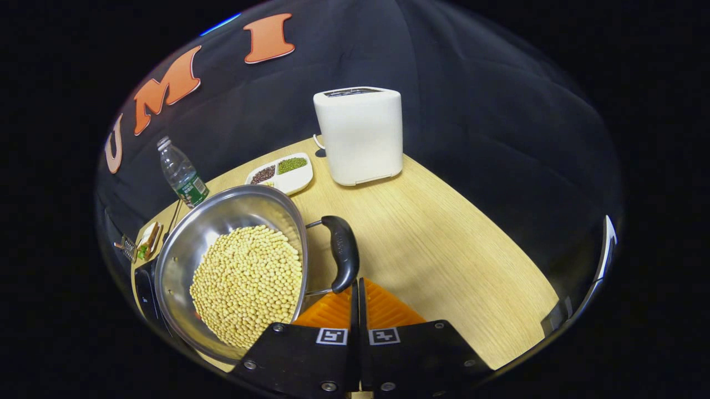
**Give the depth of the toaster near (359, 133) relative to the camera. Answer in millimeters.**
About 212 millimeters.

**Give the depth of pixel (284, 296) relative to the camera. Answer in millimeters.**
About 149 millimeters.

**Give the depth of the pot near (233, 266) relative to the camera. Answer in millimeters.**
About 181 millimeters.

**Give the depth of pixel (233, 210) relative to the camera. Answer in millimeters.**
About 224 millimeters.

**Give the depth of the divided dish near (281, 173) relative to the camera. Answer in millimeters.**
About 335 millimeters.

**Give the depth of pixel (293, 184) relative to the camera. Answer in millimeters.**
About 295 millimeters.

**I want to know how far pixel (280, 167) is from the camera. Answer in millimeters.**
About 360 millimeters.

